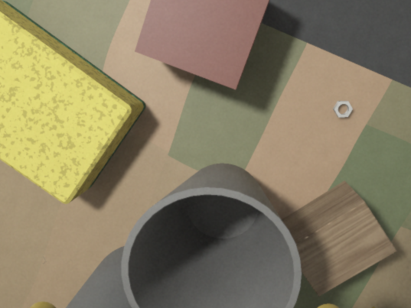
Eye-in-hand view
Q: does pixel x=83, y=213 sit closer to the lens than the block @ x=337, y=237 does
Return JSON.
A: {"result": false}
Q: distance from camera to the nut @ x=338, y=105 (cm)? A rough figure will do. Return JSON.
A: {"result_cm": 26}
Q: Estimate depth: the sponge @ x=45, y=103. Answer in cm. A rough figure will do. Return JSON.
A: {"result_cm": 24}
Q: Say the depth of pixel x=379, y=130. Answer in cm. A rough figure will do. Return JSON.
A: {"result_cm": 26}
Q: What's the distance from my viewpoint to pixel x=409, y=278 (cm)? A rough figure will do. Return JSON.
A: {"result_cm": 28}
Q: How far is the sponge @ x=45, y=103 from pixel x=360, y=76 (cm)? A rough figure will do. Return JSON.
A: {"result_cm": 19}
